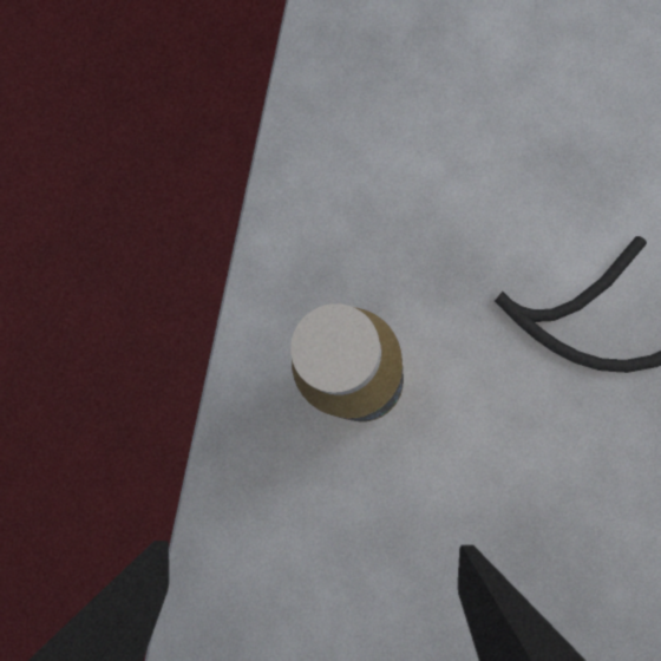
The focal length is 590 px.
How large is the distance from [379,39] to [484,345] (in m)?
0.193

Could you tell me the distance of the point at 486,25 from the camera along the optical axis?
0.346 metres

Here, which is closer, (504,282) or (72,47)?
(504,282)

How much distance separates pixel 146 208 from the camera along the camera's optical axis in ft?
3.897

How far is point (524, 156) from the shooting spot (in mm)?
330

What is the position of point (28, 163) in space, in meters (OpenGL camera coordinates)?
(-0.632, 0.350, -1.240)

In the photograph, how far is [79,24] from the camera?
128.4cm

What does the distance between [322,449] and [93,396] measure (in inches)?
36.81

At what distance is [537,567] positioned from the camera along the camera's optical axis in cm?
29.3

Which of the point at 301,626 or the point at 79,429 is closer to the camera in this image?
the point at 301,626

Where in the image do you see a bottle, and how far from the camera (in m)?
(347, 362), 0.197 m

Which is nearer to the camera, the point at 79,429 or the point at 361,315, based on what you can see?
the point at 361,315

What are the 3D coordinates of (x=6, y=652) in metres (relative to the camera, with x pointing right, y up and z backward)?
(-0.586, -0.582, -1.071)

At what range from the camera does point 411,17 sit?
353 mm

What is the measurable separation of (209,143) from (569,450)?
3.482ft

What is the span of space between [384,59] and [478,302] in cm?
15.7

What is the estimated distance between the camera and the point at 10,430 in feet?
3.751

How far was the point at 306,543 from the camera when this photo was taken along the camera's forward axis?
30.9 centimetres
